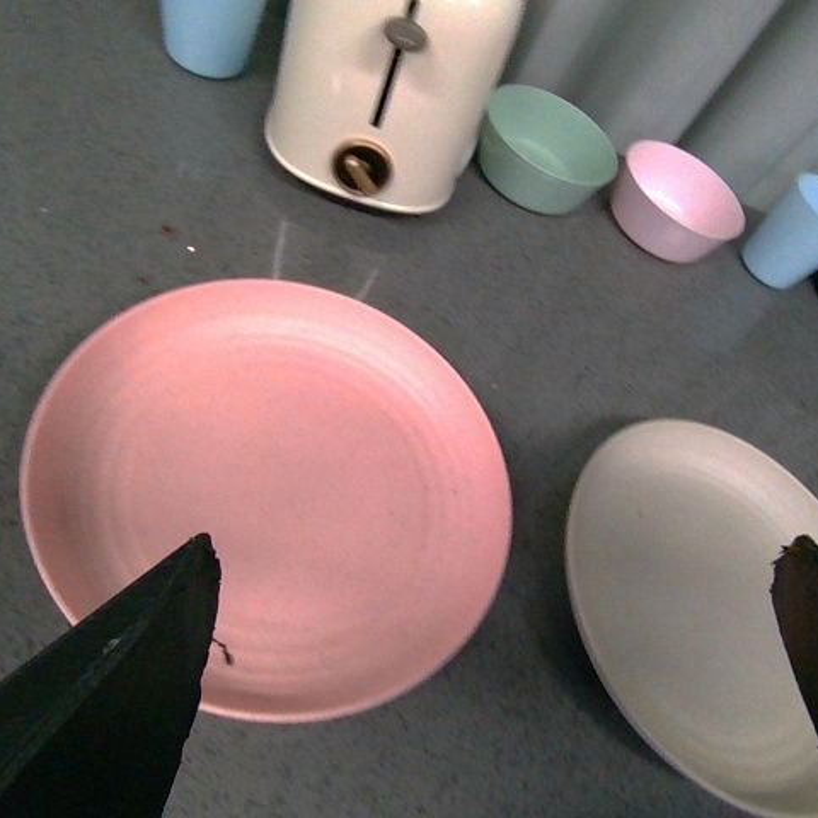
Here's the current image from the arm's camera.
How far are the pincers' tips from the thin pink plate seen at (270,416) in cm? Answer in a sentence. Distance is 27.9cm.
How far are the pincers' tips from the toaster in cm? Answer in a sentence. Distance is 36.1cm.
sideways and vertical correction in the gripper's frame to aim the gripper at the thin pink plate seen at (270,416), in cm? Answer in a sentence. It's 9.6cm left and 11.1cm down in the gripper's frame.
